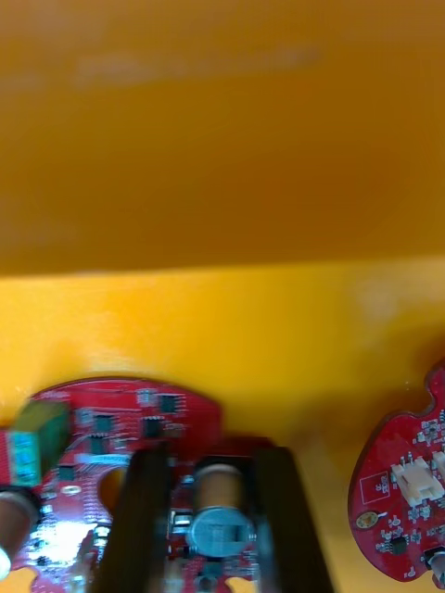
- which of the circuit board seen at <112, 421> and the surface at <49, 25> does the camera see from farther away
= circuit board seen at <112, 421>
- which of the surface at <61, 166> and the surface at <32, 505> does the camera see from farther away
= surface at <32, 505>
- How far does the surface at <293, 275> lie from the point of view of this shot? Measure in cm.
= 8.5
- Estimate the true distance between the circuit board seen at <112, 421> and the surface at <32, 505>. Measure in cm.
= 3.6
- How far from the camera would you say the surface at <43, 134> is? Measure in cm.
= 8.1
